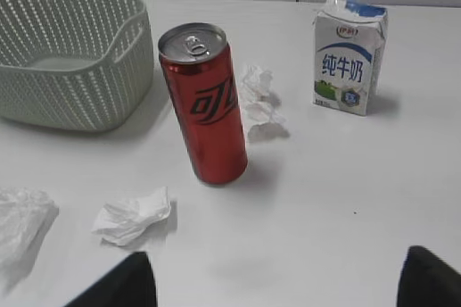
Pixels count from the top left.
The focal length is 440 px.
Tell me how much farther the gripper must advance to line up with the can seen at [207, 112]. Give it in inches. 10.2
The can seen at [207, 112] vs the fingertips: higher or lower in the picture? higher
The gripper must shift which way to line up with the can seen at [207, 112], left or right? left
